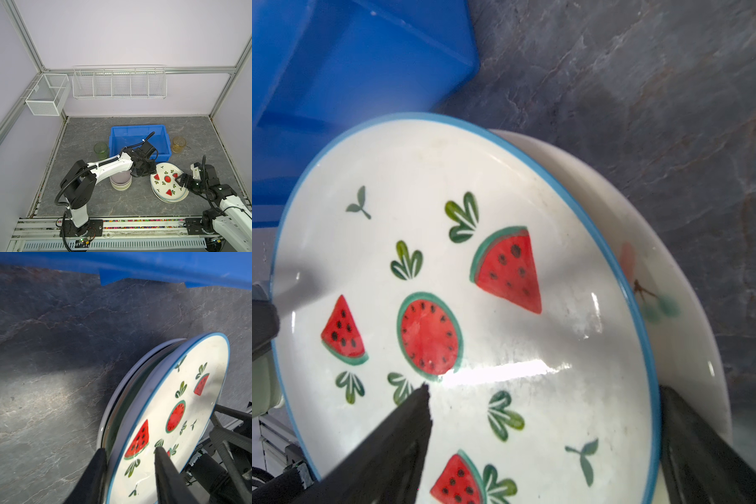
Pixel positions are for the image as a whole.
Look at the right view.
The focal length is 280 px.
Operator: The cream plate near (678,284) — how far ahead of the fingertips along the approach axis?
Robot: 0.7 cm
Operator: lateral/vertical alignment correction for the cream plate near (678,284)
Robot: Right 4.1 cm; up 4.0 cm
